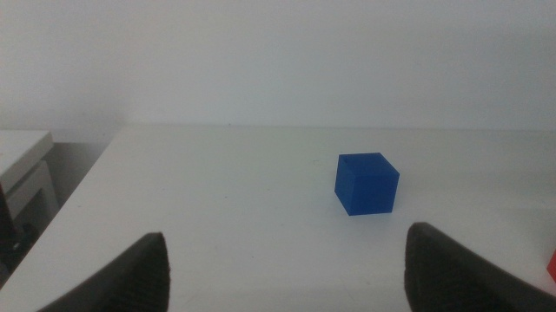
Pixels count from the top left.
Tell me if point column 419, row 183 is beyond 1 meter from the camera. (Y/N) N
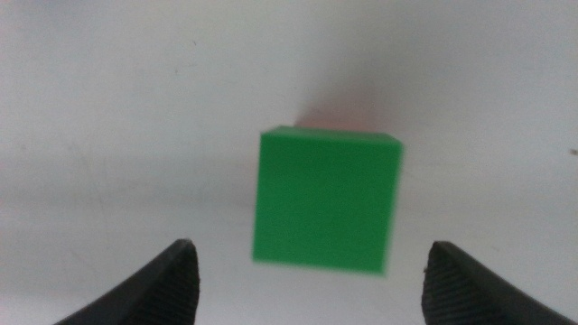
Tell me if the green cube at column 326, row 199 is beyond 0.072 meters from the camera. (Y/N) Y
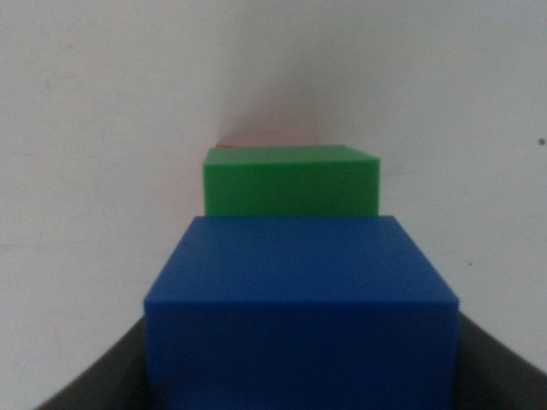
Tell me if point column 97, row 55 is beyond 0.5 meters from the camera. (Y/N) N
